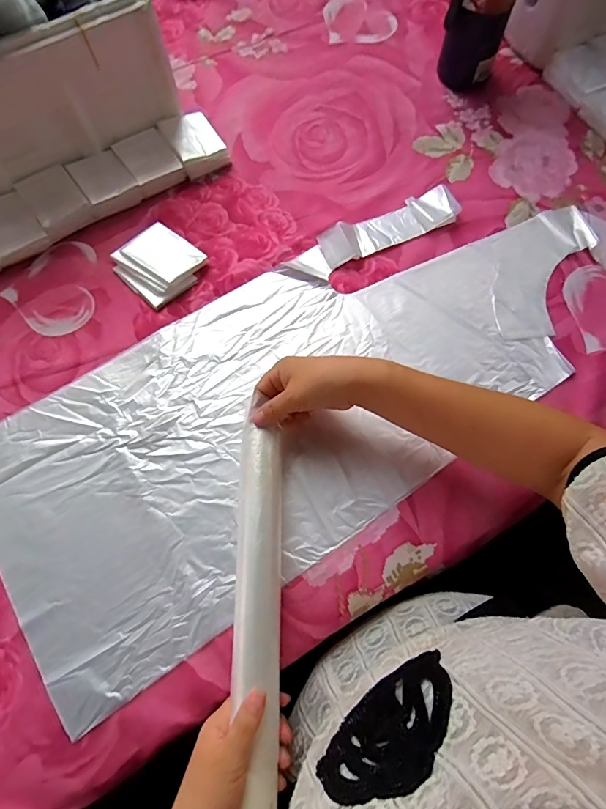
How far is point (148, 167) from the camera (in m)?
0.547
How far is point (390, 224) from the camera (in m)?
0.522
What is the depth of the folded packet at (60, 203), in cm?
53.7
